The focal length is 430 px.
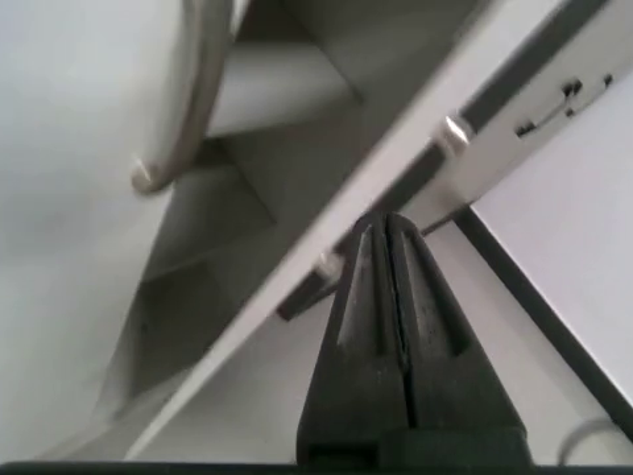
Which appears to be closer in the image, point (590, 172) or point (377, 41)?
point (377, 41)

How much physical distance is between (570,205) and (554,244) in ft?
0.418

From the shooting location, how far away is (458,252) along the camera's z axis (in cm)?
133.4

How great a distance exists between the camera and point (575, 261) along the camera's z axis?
1171 millimetres

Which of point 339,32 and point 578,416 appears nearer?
point 339,32

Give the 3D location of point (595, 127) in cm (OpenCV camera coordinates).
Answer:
(70.4, -27.9, 103.8)

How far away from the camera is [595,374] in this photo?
121.1cm

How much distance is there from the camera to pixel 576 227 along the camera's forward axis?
1.142m

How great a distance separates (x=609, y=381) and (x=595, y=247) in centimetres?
41.2

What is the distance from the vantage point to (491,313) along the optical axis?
125.1 cm

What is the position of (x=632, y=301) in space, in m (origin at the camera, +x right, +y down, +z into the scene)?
(0.847, 0.172, 1.089)

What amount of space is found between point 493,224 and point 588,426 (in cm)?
63.6

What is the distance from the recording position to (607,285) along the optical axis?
112.5cm

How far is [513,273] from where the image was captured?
131.3 centimetres

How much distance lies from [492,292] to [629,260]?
0.378 m

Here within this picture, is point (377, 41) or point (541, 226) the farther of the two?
point (541, 226)

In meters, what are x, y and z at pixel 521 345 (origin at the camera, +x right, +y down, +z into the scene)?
(0.603, 0.316, 1.223)

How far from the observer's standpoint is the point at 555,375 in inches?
47.16

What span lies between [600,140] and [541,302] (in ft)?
1.656

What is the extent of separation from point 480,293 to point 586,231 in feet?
1.113

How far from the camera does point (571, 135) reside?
1082mm
